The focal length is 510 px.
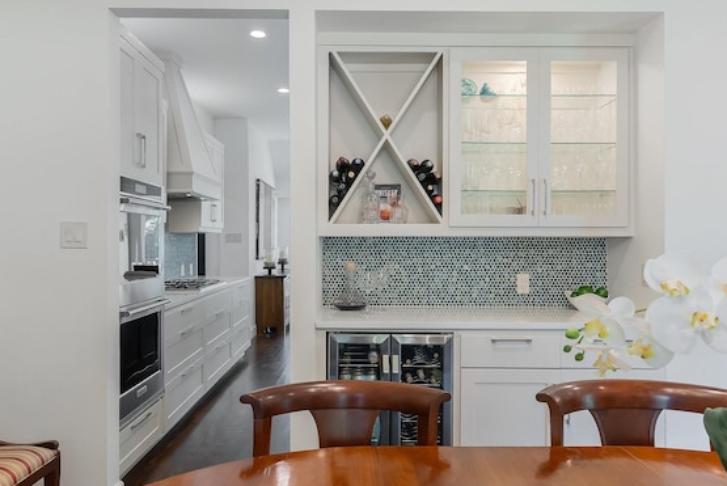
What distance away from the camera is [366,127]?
2.90 metres

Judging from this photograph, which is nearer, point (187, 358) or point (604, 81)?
point (604, 81)

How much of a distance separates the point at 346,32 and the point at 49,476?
7.81ft

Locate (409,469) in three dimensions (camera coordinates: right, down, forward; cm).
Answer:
(10, 49, 112)

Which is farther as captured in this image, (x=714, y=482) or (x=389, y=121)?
(x=389, y=121)

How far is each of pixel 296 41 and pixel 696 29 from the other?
1.88 metres

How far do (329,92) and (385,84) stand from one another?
0.33 m

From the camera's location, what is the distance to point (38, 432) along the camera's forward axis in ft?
7.64

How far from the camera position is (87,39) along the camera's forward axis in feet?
7.61

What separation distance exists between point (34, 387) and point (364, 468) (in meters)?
1.92

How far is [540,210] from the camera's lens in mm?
2621

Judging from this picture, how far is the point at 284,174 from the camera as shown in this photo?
9.47m

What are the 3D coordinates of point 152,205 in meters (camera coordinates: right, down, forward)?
(-1.25, -0.23, 3.03)

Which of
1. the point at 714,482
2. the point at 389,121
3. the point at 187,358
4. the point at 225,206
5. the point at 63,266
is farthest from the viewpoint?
the point at 225,206

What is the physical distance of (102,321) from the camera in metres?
2.34

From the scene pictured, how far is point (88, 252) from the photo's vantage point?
232 cm

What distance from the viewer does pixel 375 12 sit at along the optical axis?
2.39 metres

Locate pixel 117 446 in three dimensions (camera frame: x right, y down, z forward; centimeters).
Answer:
(-117, 97, 244)

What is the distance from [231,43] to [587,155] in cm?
282

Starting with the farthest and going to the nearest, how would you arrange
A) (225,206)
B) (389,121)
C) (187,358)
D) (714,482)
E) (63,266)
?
(225,206) → (187,358) → (389,121) → (63,266) → (714,482)

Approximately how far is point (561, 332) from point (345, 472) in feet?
5.28

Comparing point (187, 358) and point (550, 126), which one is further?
point (187, 358)

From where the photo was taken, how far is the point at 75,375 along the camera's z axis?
2.33 meters
